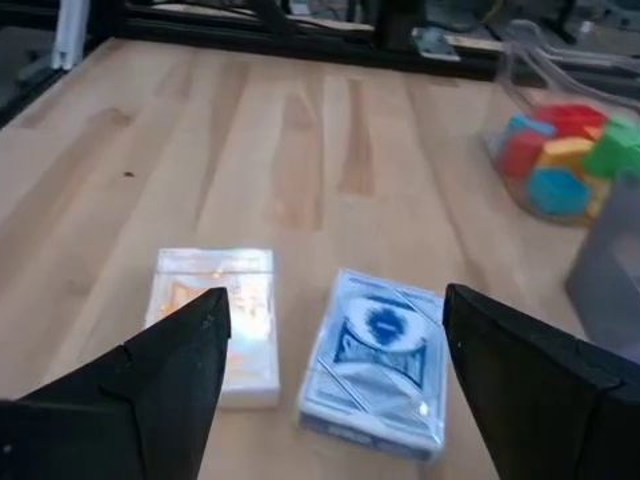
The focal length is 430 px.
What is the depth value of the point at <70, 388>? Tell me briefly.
Approximately 5.9 cm.
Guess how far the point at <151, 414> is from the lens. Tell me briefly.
Maybe 6.1 cm.
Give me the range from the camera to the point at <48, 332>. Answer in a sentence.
It's about 22.3 cm away.
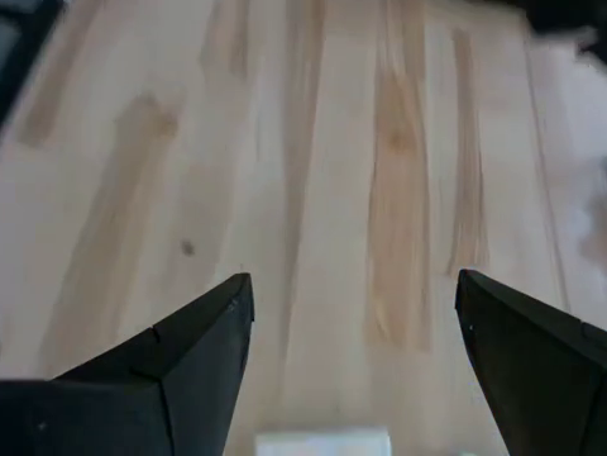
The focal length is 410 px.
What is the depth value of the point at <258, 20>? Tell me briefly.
Approximately 32.7 cm.
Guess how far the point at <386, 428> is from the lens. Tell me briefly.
Maybe 22.5 cm.
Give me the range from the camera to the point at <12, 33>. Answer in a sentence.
It's about 28.6 cm away.
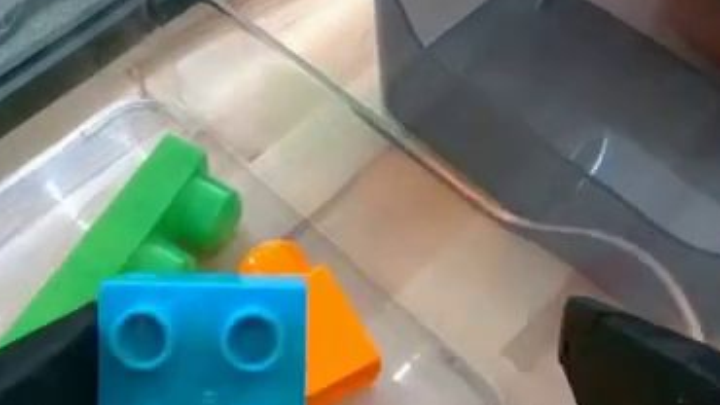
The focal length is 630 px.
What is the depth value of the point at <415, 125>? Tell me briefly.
Approximately 28.0 cm.
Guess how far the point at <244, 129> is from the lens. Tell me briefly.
Maybe 28.8 cm.
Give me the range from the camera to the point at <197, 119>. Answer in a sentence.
It's about 29.0 cm away.
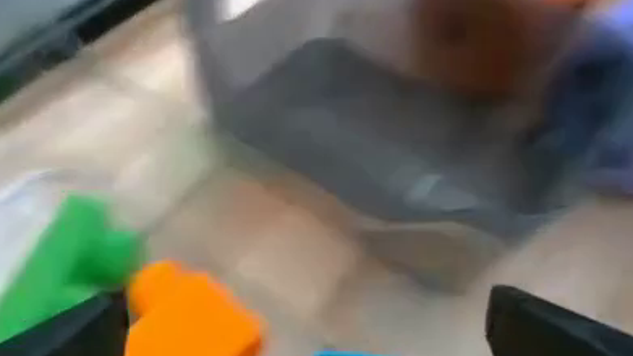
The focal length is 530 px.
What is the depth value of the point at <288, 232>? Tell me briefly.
Approximately 27.0 cm.
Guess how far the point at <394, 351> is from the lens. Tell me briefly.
Maybe 23.6 cm.
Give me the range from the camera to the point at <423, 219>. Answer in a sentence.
It's about 22.3 cm away.
